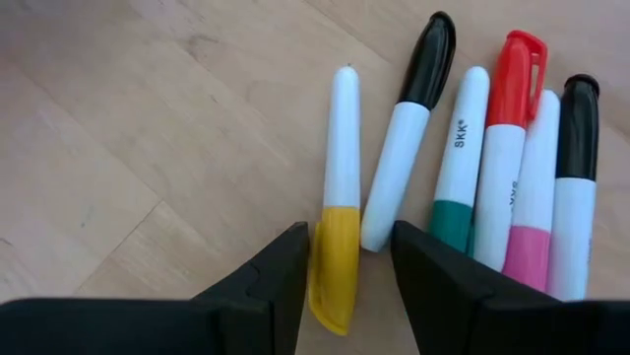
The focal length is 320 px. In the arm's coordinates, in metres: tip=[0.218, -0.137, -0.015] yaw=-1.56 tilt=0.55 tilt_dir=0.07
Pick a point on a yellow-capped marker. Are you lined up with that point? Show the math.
Yellow-capped marker: pixel (335, 222)
Going straight down, the gripper lands at: (347, 234)
Error right in the picture ~ -0.004 m
Error up in the picture ~ 0.003 m
Picture right, in the arm's axes = (cos(yaw), sin(yaw)) = (cos(-1.56), sin(-1.56)) = (0.011, -1.000)
Picture up, in the arm's axes = (-sin(yaw), cos(yaw)) = (1.000, 0.011)
Move = error right * picture right + error up * picture up = -0.004 * (0.011, -1.000) + 0.003 * (1.000, 0.011) = (0.003, 0.004) m
Target = tip + move = (0.218, -0.137) + (0.003, 0.004) = (0.221, -0.133) m
Distance to move = sqrt(0.003**2 + 0.004**2) = 0.005 m
Lined up (within 0.02 m)? 0.005 < 0.02, so yes
